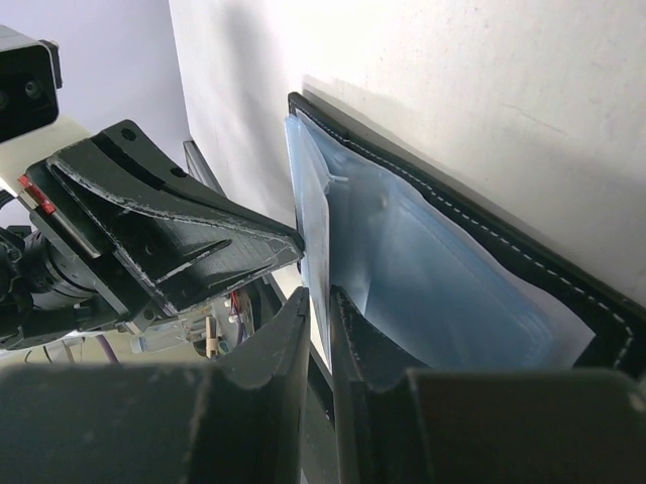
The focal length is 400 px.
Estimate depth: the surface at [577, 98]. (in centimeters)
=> 7.1 centimeters
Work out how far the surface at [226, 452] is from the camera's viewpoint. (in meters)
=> 0.040 meters
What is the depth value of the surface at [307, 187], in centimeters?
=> 15.5 centimeters
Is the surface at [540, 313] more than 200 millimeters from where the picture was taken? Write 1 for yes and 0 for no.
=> 0
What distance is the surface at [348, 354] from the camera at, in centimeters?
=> 8.4 centimeters
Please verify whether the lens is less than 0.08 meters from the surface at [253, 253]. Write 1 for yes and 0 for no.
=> 0
